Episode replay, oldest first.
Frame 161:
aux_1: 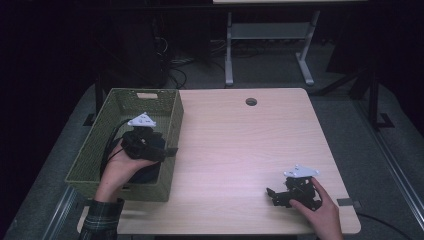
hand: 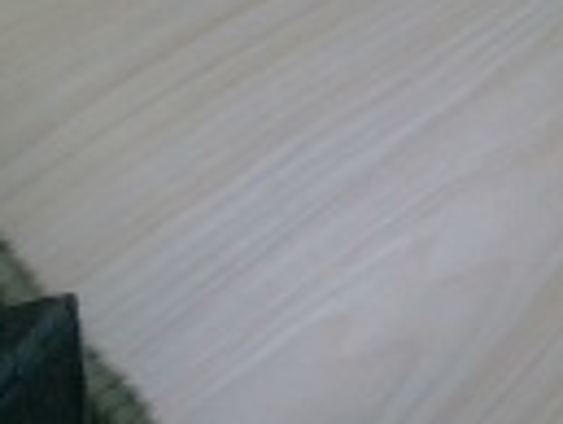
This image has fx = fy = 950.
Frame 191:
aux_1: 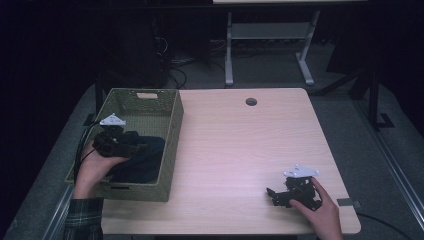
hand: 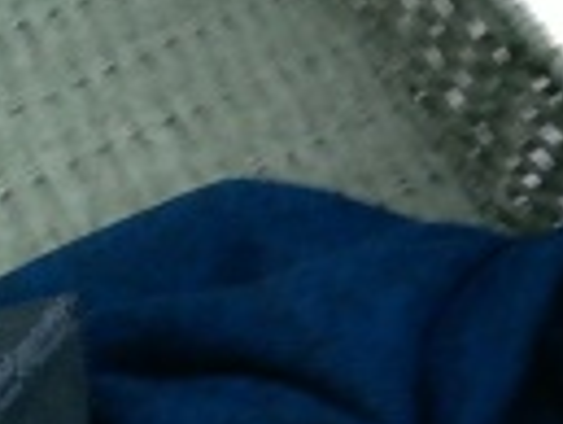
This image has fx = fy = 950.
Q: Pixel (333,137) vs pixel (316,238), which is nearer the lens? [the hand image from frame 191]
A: Pixel (316,238)
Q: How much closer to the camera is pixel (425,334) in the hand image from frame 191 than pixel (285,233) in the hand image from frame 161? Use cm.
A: 11.3 cm
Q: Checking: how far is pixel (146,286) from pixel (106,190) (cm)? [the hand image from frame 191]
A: 5.2 cm
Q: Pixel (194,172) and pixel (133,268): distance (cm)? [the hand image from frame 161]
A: 3.9 cm
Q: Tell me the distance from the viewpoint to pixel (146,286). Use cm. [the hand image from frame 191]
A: 21.5 cm
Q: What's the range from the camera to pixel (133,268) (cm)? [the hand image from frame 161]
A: 28.8 cm
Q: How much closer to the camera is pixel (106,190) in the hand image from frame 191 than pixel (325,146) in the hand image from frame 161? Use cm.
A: 5.6 cm
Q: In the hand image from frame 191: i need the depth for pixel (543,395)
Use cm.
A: 20.8 cm
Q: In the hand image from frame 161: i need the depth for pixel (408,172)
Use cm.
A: 31.1 cm
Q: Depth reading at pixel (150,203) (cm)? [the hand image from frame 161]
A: 30.1 cm
